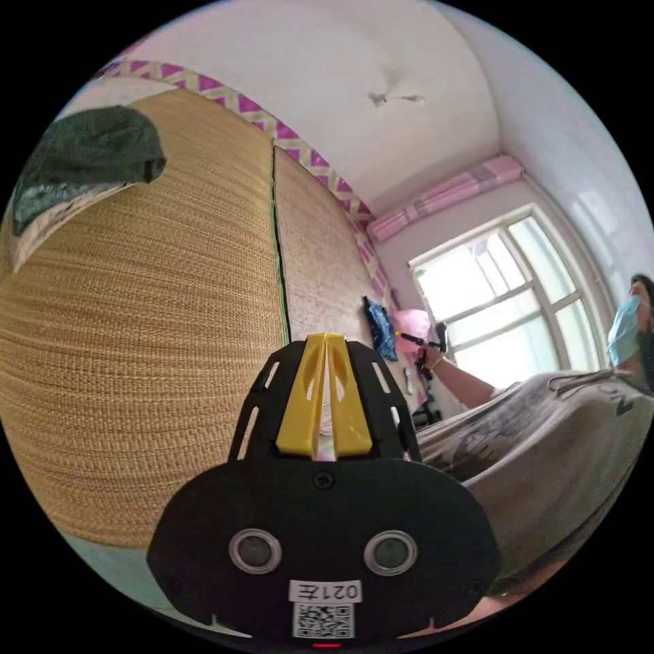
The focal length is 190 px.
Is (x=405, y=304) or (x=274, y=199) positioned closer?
(x=274, y=199)

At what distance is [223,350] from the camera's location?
0.390 meters

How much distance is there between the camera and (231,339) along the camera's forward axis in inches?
16.34

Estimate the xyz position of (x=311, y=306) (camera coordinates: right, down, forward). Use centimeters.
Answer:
(-6.8, -10.5, 73.7)

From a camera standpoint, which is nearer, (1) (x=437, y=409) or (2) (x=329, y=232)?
(2) (x=329, y=232)

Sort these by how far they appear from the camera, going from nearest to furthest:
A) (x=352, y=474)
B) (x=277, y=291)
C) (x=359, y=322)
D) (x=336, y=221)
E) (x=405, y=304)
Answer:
(x=352, y=474)
(x=277, y=291)
(x=359, y=322)
(x=336, y=221)
(x=405, y=304)

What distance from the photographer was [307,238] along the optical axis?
938 mm

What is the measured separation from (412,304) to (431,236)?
2.823 ft

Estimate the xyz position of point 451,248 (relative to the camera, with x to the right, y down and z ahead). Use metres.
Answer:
(1.428, -0.987, 1.867)

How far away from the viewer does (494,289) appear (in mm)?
1640

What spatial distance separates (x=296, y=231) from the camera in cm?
86.7

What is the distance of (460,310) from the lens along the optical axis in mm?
1860

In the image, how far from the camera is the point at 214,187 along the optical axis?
0.504 meters

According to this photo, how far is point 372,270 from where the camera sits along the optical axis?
1.770m

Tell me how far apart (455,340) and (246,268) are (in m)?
2.154

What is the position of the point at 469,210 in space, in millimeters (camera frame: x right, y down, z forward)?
(1647, -1451, 1632)

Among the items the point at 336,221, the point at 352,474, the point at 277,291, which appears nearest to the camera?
the point at 352,474

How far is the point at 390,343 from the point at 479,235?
181.5 cm

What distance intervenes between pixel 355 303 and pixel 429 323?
2.711 feet

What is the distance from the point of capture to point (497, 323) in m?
1.610

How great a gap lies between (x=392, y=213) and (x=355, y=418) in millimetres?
2568

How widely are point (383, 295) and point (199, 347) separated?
1634mm
